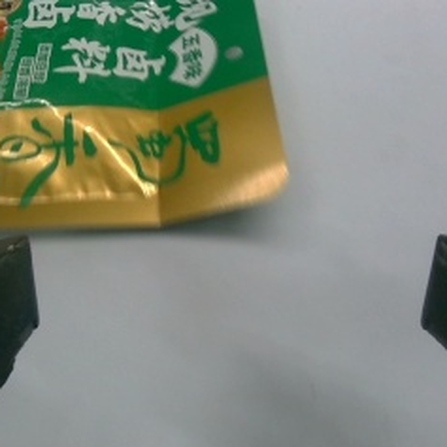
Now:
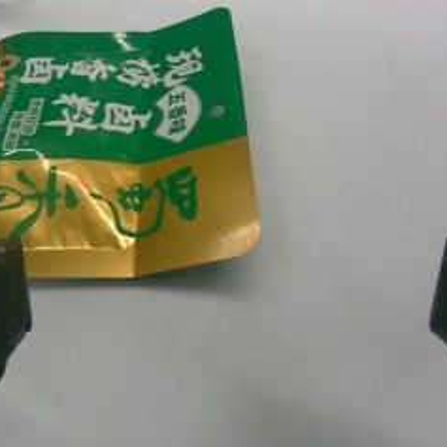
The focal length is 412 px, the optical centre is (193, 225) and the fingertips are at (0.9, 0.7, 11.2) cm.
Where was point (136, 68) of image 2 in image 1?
[146, 10]
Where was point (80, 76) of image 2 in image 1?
[87, 19]
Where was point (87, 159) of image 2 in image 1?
[103, 106]
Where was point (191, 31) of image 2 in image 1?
out of view
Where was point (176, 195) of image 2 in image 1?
[197, 140]
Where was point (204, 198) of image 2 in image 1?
[226, 143]
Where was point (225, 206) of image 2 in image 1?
[248, 150]
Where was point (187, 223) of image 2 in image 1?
[211, 168]
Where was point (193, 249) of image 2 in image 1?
[218, 195]
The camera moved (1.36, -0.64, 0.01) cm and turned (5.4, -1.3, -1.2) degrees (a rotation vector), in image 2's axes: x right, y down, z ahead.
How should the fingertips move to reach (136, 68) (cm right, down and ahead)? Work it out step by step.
Same point in image 1: (146, 10)
Lens distortion: small
Without the rotation = (146, 10) rotated by (-5.4, 1.3, 1.2) degrees = (161, 57)
Parallax in x = 161 - 136 = 25 px
Pixels from centre = 161 - 193 = -32 px
Depth = (focal length * move right - pixels from centre * move ahead) / parallax = (412 * 1.36 - (-32) * 0.01) / 25 = (560.32 - (-0.32)) / 25 = 560.64 / 25 = 22.4 cm
Right of the camera = (x - centre x) * depth / focal length = (136 - 193) * 22.4 / 412 = -3.1 cm
Down from the camera = (y - centre y) * depth / focal length = (68 - 225) * 22.4 / 412 = -8.5 cm
From the fingertips = (right, down, depth) - fingertips = (-3.1, -8.5, 22.4) - (0.9, 0.7, 11.2) = (-4.0, -9.2, 11.2) cm
Between the fingers? no
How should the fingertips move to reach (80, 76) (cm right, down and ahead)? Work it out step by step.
Same point in image 1: (87, 19)
Lens distortion: small
Without the rotation = (87, 19) rotated by (-5.4, 1.3, 1.2) degrees = (105, 64)
Parallax in x = 105 - 80 = 25 px
Pixels from centre = 105 - 193 = -88 px
Depth = (focal length * move right - pixels from centre * move ahead) / parallax = (412 * 1.36 - (-88) * 0.01) / 25 = (560.32 - (-0.88)) / 25 = 561.2 / 25 = 22.4 cm
Right of the camera = (x - centre x) * depth / focal length = (80 - 193) * 22.4 / 412 = -6.1 cm
Down from the camera = (y - centre y) * depth / focal length = (76 - 225) * 22.4 / 412 = -8.1 cm
From the fingertips = (right, down, depth) - fingertips = (-6.1, -8.1, 22.4) - (0.9, 0.7, 11.2) = (-7.0, -8.8, 11.2) cm
Between the fingers? no
